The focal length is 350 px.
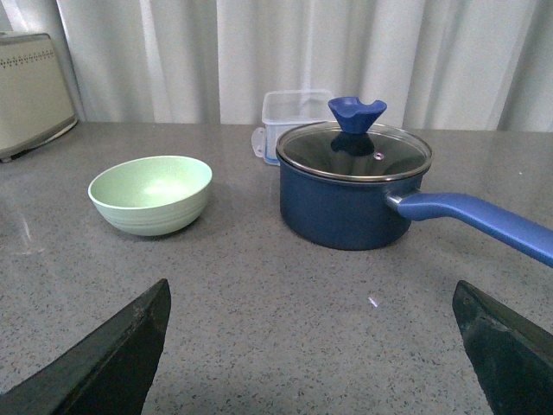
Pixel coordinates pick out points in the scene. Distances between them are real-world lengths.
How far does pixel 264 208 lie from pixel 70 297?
0.233m

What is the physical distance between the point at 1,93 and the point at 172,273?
0.468 m

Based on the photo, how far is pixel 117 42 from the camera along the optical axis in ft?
2.281

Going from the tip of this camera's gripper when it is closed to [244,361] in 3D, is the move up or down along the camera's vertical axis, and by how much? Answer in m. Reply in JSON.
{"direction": "down", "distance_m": 0.089}

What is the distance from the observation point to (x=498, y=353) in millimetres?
81

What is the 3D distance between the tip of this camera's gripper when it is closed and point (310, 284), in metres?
0.229

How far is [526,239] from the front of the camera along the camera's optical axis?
0.227 m

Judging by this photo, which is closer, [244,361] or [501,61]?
[244,361]

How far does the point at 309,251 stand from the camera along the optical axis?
36.8 cm

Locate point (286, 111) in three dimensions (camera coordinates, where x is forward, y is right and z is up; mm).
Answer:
(732, 20, 214)

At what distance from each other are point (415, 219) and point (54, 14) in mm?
762

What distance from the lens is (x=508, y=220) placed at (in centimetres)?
24.2

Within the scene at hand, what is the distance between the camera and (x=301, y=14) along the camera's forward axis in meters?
0.646

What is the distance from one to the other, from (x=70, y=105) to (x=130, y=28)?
0.673 ft

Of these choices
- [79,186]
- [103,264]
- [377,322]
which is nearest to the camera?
[377,322]

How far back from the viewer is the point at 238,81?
0.710m

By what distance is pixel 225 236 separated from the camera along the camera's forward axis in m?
0.391

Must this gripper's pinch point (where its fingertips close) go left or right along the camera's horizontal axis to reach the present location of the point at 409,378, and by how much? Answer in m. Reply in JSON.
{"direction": "right", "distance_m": 0.086}

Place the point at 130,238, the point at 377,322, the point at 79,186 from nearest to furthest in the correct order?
the point at 377,322
the point at 130,238
the point at 79,186

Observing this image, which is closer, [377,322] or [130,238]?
[377,322]

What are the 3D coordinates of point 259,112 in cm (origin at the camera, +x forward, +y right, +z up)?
(74.9, -3.8, 21.5)

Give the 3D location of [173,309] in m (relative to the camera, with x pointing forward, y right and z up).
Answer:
(0.297, -0.090, -0.085)

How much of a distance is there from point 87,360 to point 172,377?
0.201 meters

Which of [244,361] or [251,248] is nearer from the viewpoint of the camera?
[244,361]

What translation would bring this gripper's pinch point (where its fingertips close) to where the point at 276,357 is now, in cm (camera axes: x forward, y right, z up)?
(15.7, -0.9, -8.7)

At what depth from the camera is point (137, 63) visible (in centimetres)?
71.5

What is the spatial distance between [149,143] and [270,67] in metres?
0.290
